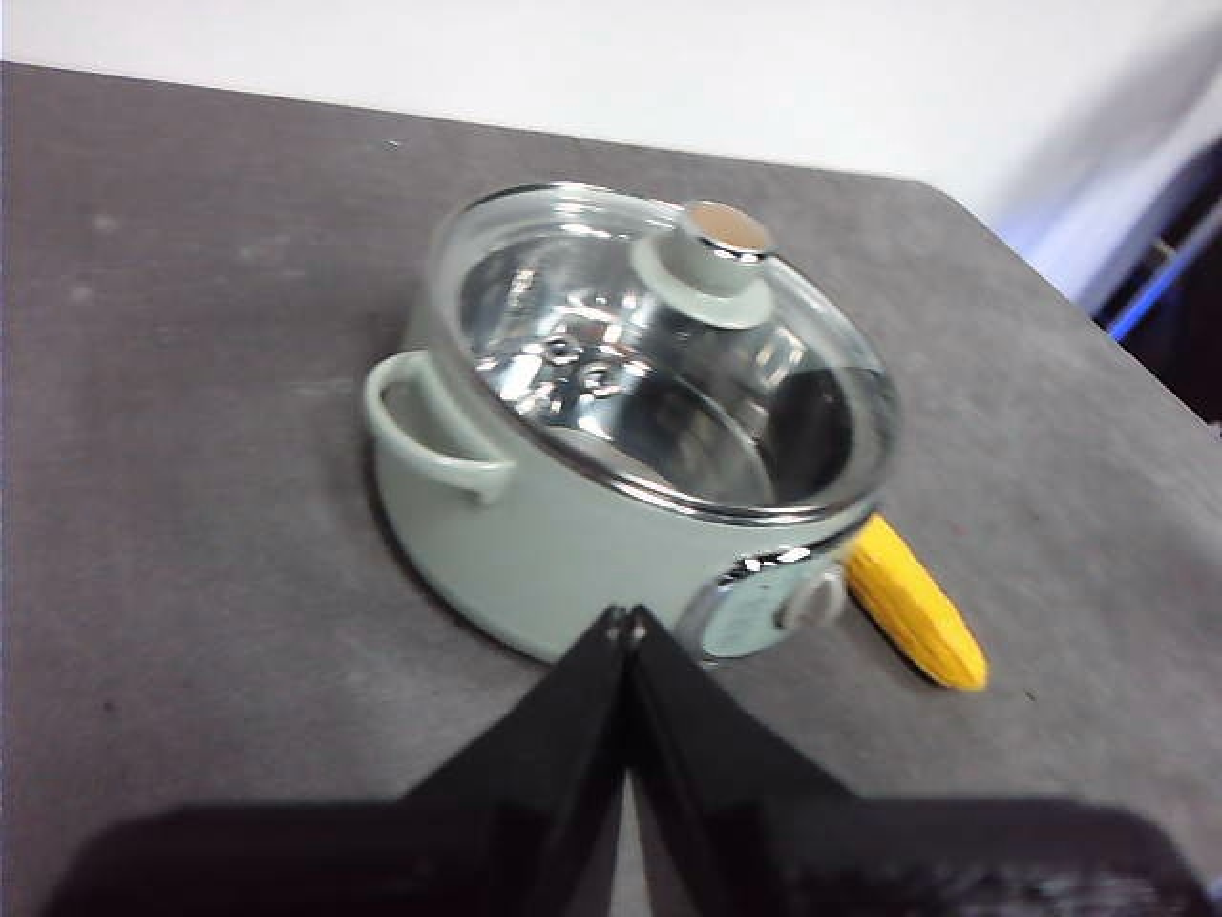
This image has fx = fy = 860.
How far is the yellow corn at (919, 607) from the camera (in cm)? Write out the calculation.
Physical size ≈ 3.9 cm
Edge pixels: (888, 633), (942, 590)
Size in the image = √((942 - 888)² + (633 - 590)²) = 69 px
Distance from the camera = focal length · physical size / size in the image = 860 · 3.9 / 69 = 48.6 cm
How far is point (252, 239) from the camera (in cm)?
57.6
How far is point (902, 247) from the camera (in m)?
0.963
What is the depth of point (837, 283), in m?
0.838
